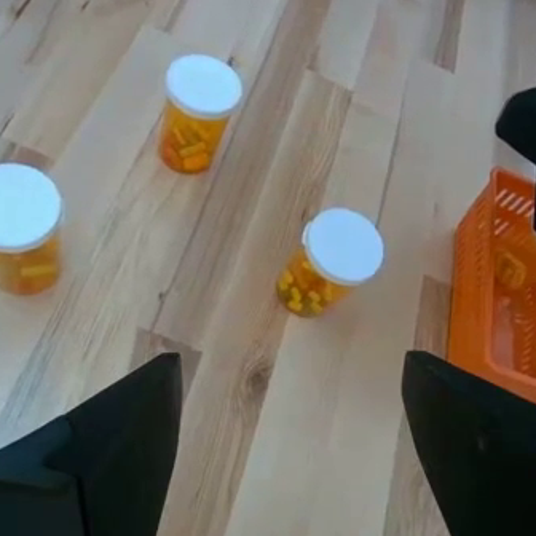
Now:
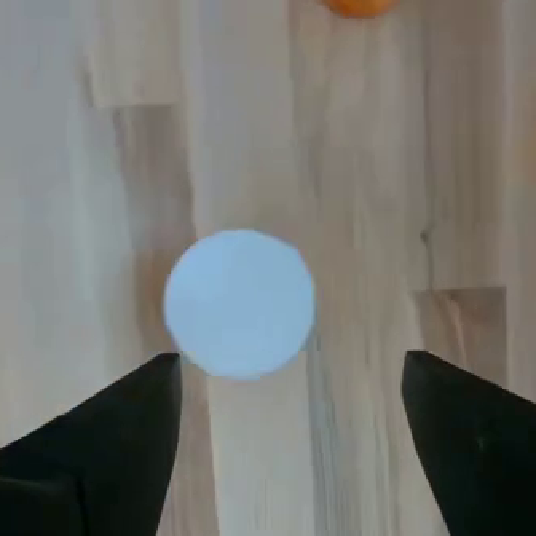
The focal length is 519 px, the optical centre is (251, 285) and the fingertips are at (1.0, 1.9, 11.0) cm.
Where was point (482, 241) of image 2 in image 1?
[197, 317]
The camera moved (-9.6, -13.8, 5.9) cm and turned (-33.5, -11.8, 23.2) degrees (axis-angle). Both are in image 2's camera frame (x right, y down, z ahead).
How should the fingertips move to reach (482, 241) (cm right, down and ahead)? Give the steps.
In image 1: (197, 317)
Lens distortion: small
Corrected for the turn = (197, 317) rotated by (33.5, 11.8, -23.2) degrees = (255, -7)
Parallax in y = -7 - 241 = -248 px
Pixels from centre = -7 - 285 = -292 px
Depth = (focal length * move down - pixels from centre * move ahead) / parallax = (519 * (-13.8) - (-292) * 5.9) / (-248) = (-7162.2 - (-1722.8)) / (-248) = -5439.4 / (-248) = 21.9 cm
Right of the camera = (x - centre x) * depth / focal length = (482 - 251) * 21.9 / 519 = 9.7 cm
Down from the camera = (y - centre y) * depth / focal length = (241 - 285) * 21.9 / 519 = -1.9 cm
Offset = (right, down, depth) - fingertips = (9.7, -1.9, 21.9) - (1.0, 1.9, 11.0) = (8.7, -3.8, 10.9) cm
Between the fingers? no
